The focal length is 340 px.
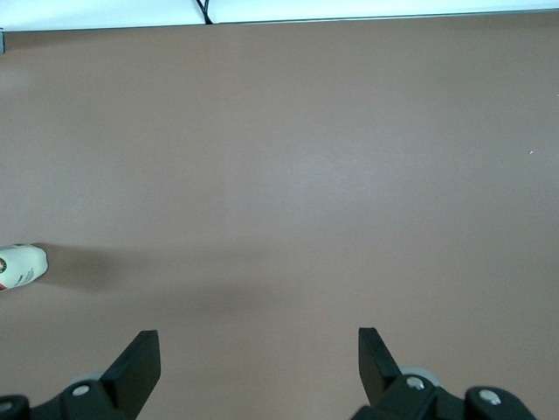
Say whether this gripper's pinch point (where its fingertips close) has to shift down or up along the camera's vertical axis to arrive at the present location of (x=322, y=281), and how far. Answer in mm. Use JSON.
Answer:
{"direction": "down", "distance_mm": 73}

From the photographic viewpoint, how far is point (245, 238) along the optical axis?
641mm

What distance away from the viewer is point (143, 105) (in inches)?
24.96

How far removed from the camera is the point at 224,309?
25.37 inches

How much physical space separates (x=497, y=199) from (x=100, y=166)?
758 mm

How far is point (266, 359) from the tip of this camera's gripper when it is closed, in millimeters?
533

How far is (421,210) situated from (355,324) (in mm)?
251

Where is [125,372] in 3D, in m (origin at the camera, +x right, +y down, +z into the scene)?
(-0.054, 0.056, 0.116)

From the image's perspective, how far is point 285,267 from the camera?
643 millimetres

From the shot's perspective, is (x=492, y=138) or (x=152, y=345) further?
(x=492, y=138)

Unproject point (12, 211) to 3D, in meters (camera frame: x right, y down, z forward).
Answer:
(-0.511, 0.000, 0.636)

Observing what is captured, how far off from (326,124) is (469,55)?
303 millimetres

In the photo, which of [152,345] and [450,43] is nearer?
[152,345]

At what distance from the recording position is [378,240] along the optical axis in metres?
0.643

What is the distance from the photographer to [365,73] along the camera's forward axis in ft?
2.084

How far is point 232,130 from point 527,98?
1.846ft

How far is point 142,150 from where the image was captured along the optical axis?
0.636 metres

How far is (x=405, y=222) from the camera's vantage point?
0.642 m

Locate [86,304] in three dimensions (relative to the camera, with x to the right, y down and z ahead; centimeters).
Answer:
(-37.5, 17.7, 64.2)

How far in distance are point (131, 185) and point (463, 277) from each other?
657mm

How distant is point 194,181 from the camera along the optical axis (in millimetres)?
638

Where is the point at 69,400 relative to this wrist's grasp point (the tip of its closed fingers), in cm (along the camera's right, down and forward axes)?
(-5.2, -0.4, -6.5)

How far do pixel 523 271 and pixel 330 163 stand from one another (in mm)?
428

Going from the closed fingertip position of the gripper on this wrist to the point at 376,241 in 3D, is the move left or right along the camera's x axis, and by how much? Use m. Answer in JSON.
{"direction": "right", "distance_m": 0.190}
